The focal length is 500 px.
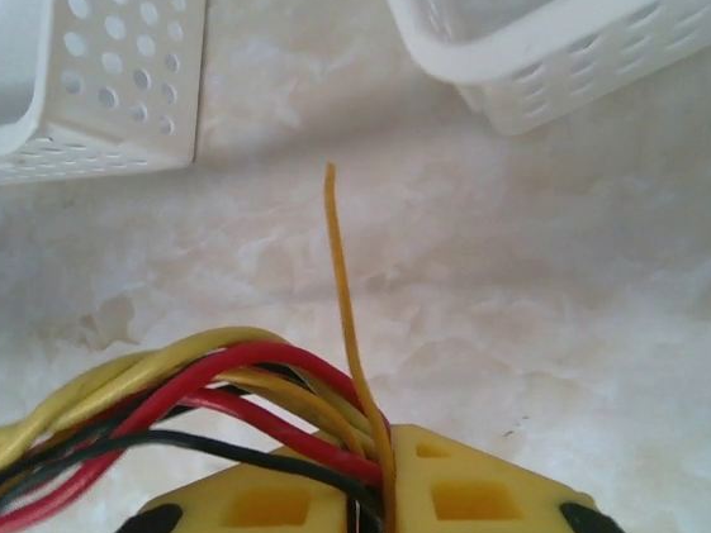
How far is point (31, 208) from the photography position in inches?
11.82

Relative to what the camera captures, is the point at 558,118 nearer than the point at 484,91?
No

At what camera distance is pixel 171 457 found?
0.784 feet

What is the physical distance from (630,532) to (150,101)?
0.24 m

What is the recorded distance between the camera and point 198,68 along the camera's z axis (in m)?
0.24

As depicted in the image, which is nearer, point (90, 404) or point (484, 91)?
point (90, 404)

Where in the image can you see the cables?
[203,369]

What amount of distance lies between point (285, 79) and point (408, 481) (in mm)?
201

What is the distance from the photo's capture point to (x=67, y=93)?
0.18m

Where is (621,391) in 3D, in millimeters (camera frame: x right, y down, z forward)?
(88, 41, 161)

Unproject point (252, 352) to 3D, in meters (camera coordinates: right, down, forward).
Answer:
(-0.015, 0.013, 0.076)

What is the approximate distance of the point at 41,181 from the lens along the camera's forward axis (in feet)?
0.98

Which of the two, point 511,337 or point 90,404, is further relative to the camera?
point 511,337

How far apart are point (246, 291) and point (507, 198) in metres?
0.12

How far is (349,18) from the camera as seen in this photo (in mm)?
217

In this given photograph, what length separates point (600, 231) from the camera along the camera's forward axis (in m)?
0.17

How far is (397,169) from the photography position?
20.2cm

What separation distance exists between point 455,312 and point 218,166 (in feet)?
0.44
